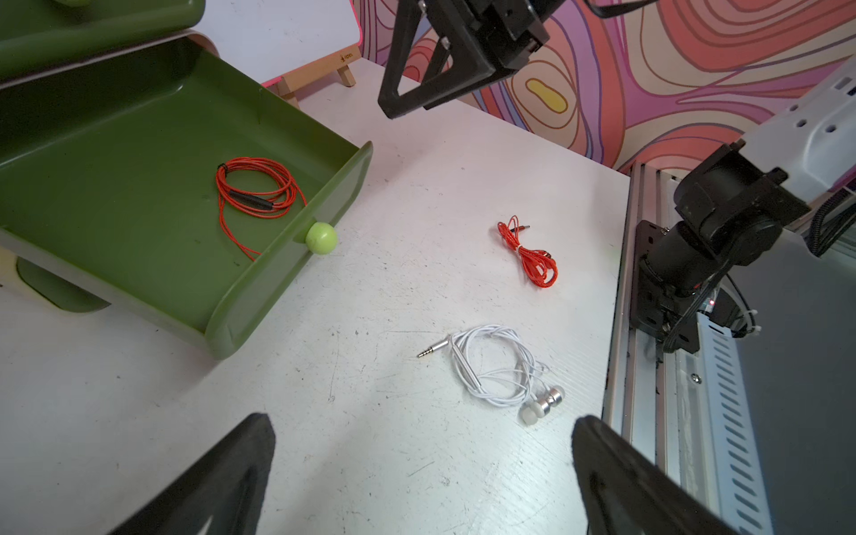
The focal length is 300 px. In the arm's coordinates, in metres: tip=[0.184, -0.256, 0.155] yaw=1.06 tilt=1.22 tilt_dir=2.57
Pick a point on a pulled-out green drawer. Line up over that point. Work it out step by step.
Pulled-out green drawer: pixel (120, 132)
Spot straight below the gripper: (394, 496)
Gap right in the image ≈ -0.237 m
Gap up in the image ≈ 0.201 m
Image right, in the arm's axes = (cos(yaw), sin(yaw)) = (cos(1.06), sin(1.06)) = (0.489, 0.872)
Image up, in the arm's axes = (-sin(yaw), cos(yaw)) = (-0.872, 0.489)
Move = gap right × image right + gap up × image up = -0.237 × (0.489, 0.872) + 0.201 × (-0.872, 0.489) = (-0.291, -0.108) m
Target = tip + move = (0.184, -0.256) + (-0.291, -0.108) = (-0.107, -0.364) m
Length of the move = √((-0.291)² + (-0.108)²) = 0.310 m
Already lined up (within 0.02 m)? 0.310 ≥ 0.02, so no
